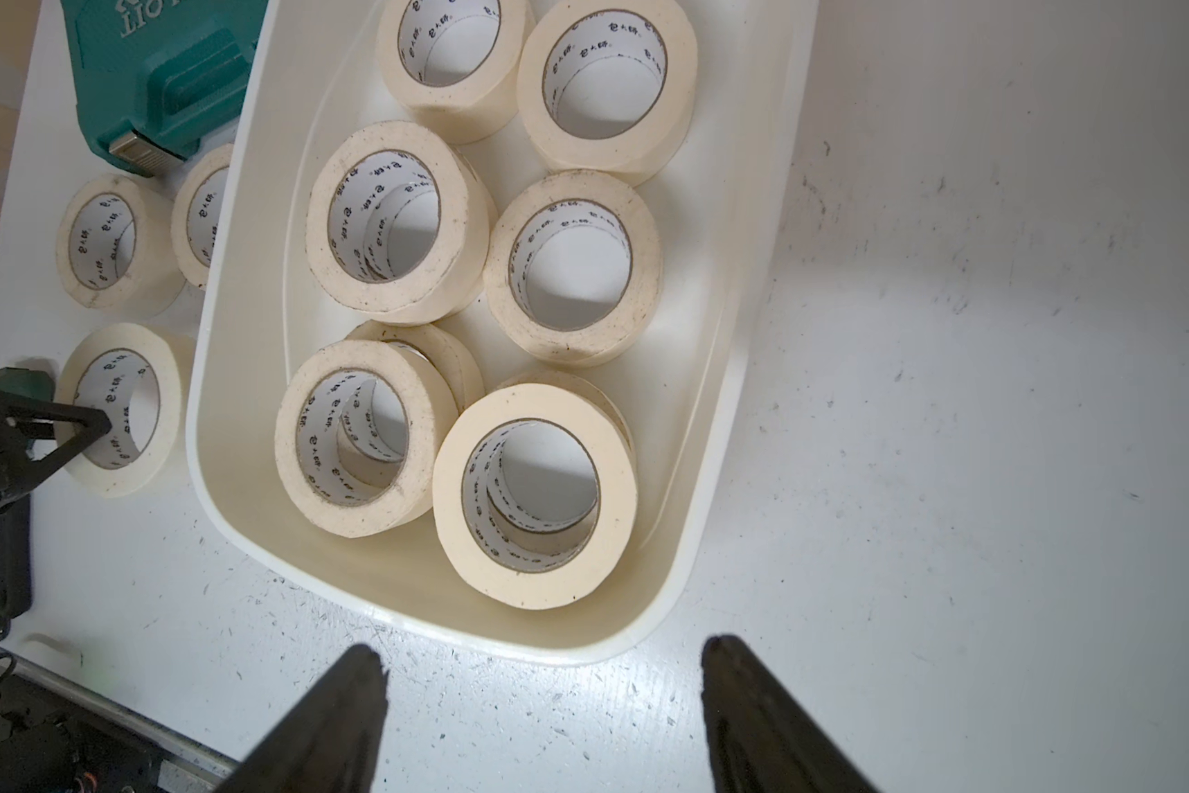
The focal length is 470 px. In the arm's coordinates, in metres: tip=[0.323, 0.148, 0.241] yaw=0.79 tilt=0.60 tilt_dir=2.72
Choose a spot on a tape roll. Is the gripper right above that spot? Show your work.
Tape roll: at (623, 143)
Going straight down, the gripper lands at: (602, 540)
Gap right in the picture ~ 0.012 m
Gap up in the picture ~ 0.228 m
Picture right, in the arm's axes = (cos(yaw), sin(yaw)) = (cos(0.79), sin(0.79)) = (0.704, 0.710)
Picture up, in the arm's axes = (-sin(yaw), cos(yaw)) = (-0.710, 0.704)
Move = gap right * picture right + gap up * picture up = 0.012 * (0.704, 0.710) + 0.228 * (-0.710, 0.704) = (-0.153, 0.169) m
Goal = tip + move = (0.323, 0.148) + (-0.153, 0.169) = (0.170, 0.317) m
Length of the move = sqrt((-0.153)**2 + 0.169**2) = 0.228 m
Lined up (within 0.02 m)? 0.228 >= 0.02, so no
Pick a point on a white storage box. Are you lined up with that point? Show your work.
White storage box: at (318, 93)
Going straight down, the gripper lands at: (602, 540)
Gap right in the picture ~ -0.213 m
Gap up in the picture ~ 0.294 m
Picture right, in the arm's axes = (cos(yaw), sin(yaw)) = (cos(0.79), sin(0.79)) = (0.704, 0.710)
Picture up, in the arm's axes = (-sin(yaw), cos(yaw)) = (-0.710, 0.704)
Move = gap right * picture right + gap up * picture up = -0.213 * (0.704, 0.710) + 0.294 * (-0.710, 0.704) = (-0.359, 0.056) m
Goal = tip + move = (0.323, 0.148) + (-0.359, 0.056) = (-0.036, 0.204) m
Length of the move = sqrt((-0.359)**2 + 0.056**2) = 0.363 m
Lined up (within 0.02 m)? 0.363 >= 0.02, so no
